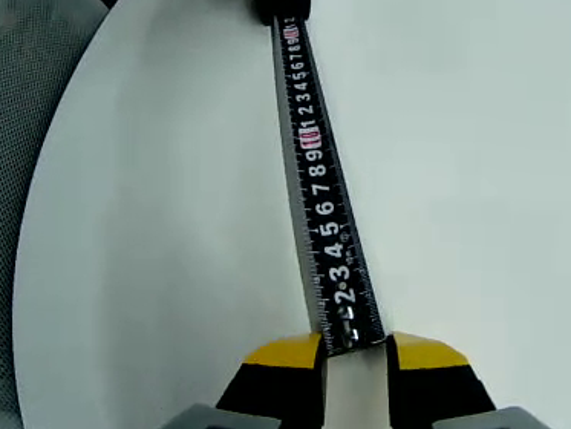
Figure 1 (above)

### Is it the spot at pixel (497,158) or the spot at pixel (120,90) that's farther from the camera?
The spot at pixel (120,90) is the more distant one.

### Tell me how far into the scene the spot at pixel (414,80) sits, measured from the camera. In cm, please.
Depth: 18.7 centimetres.

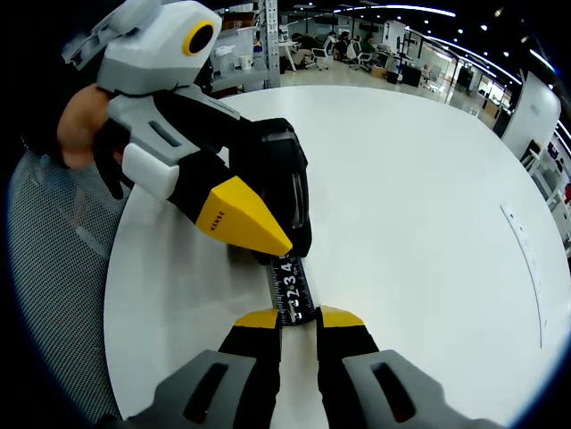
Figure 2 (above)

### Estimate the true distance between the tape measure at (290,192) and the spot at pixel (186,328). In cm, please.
I'd say 13.0 centimetres.

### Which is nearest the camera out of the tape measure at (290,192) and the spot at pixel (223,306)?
the tape measure at (290,192)

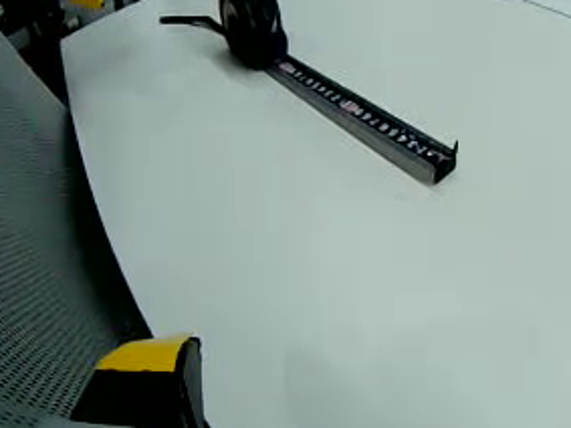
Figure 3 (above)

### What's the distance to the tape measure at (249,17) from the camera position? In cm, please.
39.7 centimetres.

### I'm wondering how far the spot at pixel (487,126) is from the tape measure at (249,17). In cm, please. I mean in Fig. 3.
25.4 centimetres

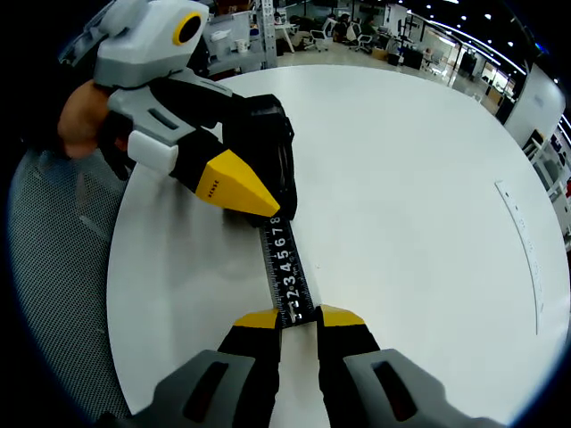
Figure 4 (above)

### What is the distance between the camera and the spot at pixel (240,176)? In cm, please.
The depth is 10.2 centimetres.

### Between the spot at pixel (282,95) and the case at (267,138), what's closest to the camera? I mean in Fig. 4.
The case at (267,138) is closer to the camera.

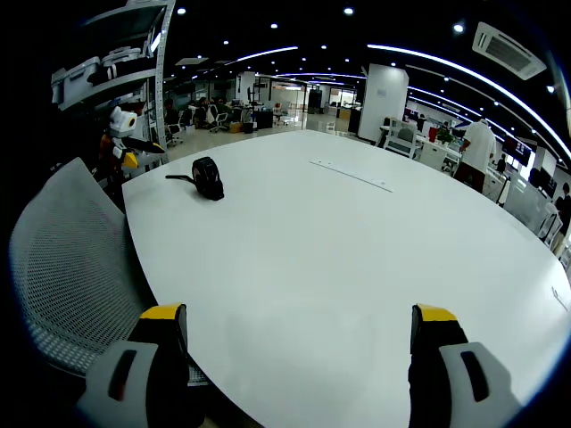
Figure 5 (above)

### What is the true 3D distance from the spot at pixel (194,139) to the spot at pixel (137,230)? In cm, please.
approx 469.1 centimetres

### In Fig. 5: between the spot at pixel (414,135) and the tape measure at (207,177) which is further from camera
The spot at pixel (414,135) is deeper.

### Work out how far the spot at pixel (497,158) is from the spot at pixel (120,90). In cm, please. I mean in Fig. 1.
Around 27.4 centimetres, point to point.

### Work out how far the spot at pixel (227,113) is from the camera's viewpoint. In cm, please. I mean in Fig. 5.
Maybe 438.1 centimetres.

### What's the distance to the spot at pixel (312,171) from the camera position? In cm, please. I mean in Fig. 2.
Maybe 20.0 centimetres.

